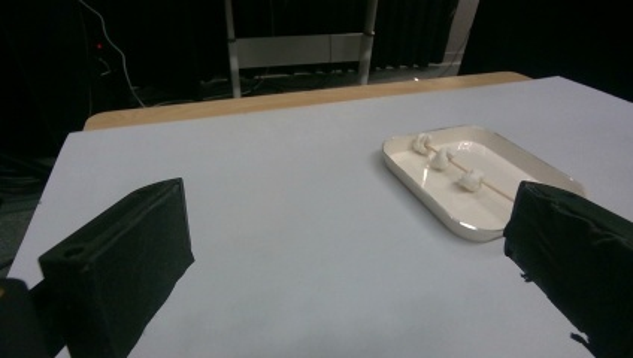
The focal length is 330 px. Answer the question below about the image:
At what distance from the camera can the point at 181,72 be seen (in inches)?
64.12

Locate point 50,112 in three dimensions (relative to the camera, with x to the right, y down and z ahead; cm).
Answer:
(-96.7, -24.2, 116.5)

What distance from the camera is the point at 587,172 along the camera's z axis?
351mm

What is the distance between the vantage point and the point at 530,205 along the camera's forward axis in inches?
3.07

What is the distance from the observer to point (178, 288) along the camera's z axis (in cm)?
21.5

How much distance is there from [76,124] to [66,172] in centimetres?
117.0

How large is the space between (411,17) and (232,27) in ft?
4.485

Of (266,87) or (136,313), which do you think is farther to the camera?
(266,87)

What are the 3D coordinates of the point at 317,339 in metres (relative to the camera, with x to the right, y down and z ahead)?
(0.000, 0.095, 0.192)

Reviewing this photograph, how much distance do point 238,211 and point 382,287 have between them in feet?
0.440

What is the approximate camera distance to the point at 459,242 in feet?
0.851

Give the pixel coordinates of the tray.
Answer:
[418,179]

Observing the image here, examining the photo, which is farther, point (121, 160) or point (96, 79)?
point (96, 79)

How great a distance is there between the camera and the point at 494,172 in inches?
13.39

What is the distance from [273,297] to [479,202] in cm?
20.7

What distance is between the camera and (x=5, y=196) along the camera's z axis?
1.122 meters

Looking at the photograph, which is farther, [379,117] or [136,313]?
[379,117]

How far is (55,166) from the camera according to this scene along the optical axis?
0.317 m
